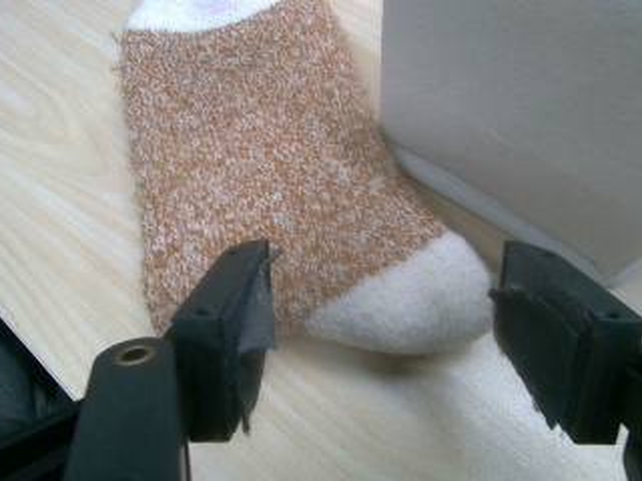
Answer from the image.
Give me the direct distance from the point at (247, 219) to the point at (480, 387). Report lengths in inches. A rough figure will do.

About 4 inches, straight-line.

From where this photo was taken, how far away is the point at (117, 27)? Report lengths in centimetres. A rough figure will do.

About 24 centimetres.

